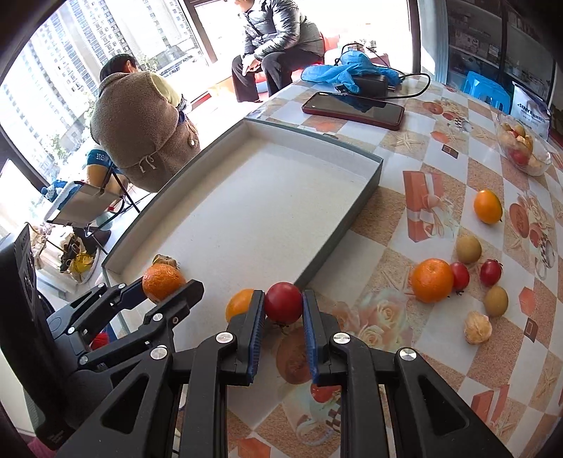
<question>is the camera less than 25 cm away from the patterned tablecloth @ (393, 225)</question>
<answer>Yes.</answer>
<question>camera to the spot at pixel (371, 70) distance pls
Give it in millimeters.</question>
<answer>Approx. 272 mm.</answer>
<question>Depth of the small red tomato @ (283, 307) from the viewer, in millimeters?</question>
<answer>Approx. 107 mm.</answer>
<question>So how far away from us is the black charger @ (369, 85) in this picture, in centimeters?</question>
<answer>Approx. 28.1 cm.</answer>
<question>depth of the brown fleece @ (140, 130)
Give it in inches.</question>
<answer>Approx. 23.2 in.</answer>
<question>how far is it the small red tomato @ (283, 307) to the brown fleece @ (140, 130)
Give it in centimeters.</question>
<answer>Approx. 83.6 cm.</answer>
